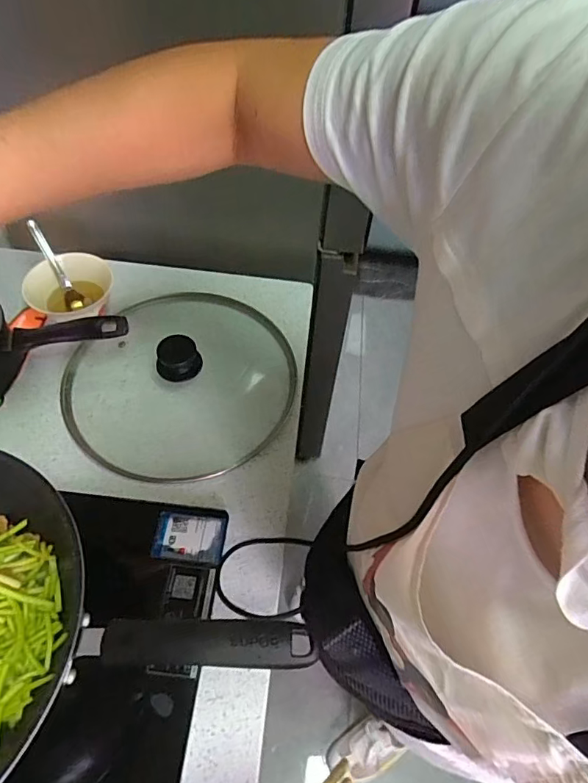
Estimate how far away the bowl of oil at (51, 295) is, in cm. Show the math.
Edge pixels: (21, 286), (112, 286)
Physical size ≈ 13.8 cm
Size in the image = 112 − 21 = 91 px
Focal length ≈ 480 px
Depth = focal length × physical size / size in the image = 480 × 13.8 / 91 = 72.8 cm
